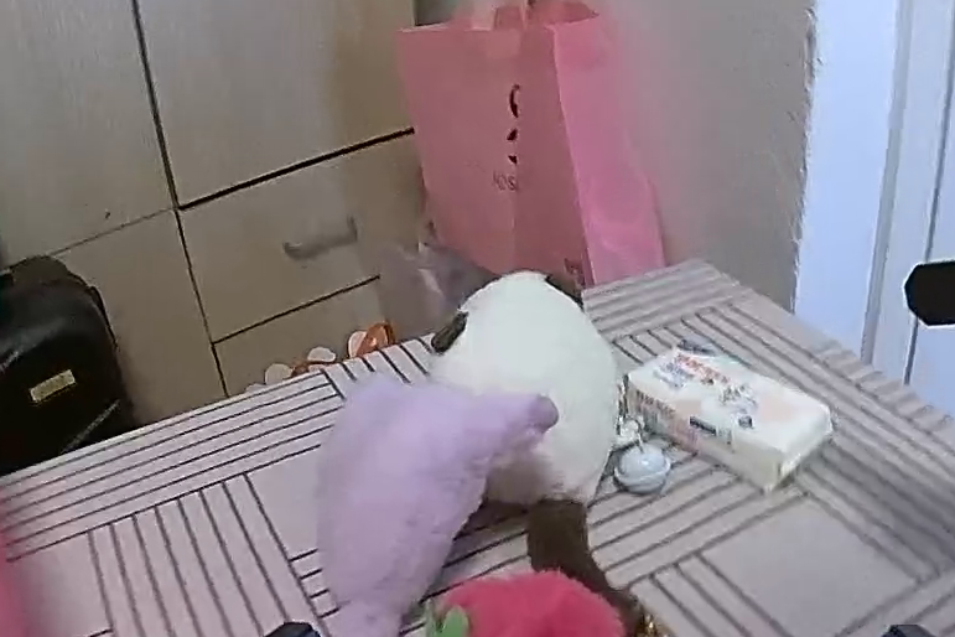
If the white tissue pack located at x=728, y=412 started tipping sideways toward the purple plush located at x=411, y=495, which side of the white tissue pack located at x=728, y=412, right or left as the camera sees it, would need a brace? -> left
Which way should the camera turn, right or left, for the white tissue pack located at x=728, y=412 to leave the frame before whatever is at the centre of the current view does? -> left
